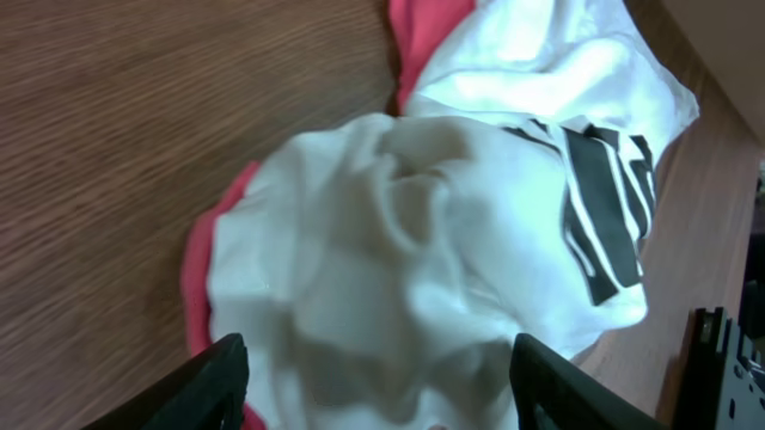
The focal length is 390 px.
TCP move to the T-shirt near x=395, y=240 (L/R, U/D, F/B) ... Right: 0 cm, up: 2 cm and forward: 2 cm.
